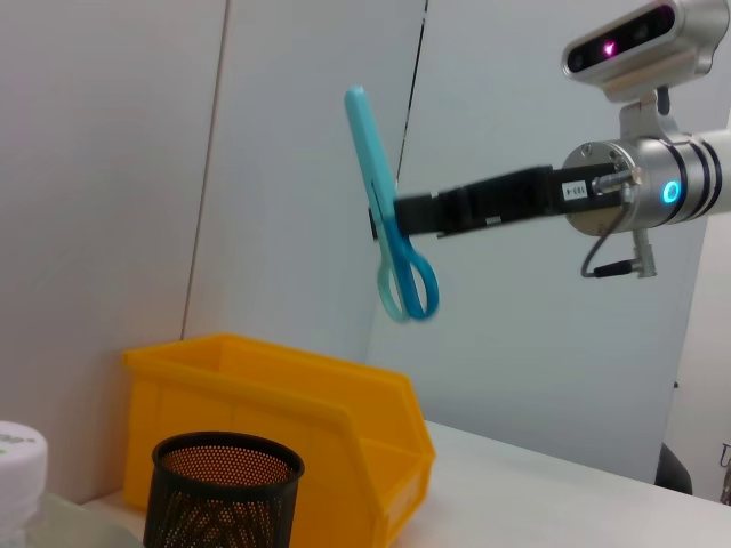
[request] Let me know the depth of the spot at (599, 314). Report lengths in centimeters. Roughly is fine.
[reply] Around 87 centimeters.
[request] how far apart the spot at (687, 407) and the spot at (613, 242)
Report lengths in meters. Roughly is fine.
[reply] About 1.63 meters.
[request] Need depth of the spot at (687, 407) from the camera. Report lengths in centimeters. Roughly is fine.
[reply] Depth: 224 centimeters.
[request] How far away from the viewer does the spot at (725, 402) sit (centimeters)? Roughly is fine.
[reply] Estimated at 220 centimeters.
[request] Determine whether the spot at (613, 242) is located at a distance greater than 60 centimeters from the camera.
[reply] Yes.
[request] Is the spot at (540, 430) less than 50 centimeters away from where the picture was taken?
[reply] No.
